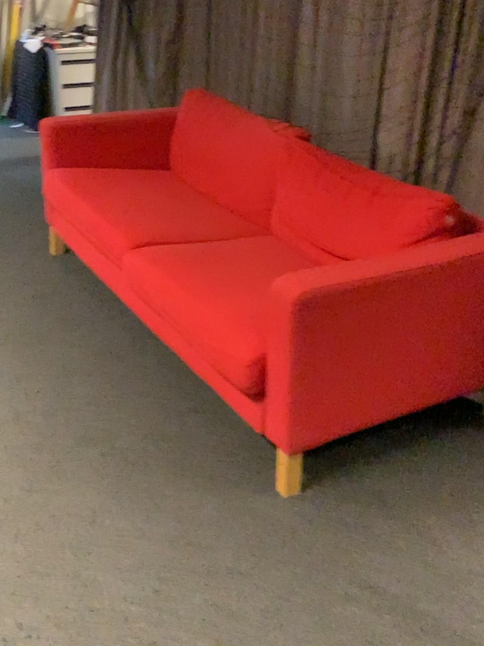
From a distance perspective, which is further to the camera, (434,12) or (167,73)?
(167,73)

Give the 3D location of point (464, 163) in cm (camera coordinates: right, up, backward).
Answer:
(78, 55, -276)

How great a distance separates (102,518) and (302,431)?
58 cm

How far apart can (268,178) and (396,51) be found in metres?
0.68

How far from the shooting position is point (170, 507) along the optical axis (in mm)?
2222

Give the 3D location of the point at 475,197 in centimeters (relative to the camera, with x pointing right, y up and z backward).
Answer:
(81, 43, -276)

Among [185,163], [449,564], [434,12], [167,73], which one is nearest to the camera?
[449,564]

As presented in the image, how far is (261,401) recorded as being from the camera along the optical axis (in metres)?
2.23

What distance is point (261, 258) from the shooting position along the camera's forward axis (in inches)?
108

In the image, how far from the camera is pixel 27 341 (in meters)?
3.02

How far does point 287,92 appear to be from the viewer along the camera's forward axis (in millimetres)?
3752

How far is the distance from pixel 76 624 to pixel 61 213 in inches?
80.7

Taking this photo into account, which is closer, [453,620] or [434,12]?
[453,620]

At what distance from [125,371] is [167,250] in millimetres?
452

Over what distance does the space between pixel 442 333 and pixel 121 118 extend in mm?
2023

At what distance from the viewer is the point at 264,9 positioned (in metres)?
3.75

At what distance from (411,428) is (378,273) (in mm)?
720

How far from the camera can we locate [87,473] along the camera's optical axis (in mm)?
2339

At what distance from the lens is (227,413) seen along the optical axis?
8.73 feet

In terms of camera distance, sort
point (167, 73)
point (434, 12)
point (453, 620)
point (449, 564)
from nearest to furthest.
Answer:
1. point (453, 620)
2. point (449, 564)
3. point (434, 12)
4. point (167, 73)

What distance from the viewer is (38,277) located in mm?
3535

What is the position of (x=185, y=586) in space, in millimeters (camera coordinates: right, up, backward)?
(-134, -628, -1974)
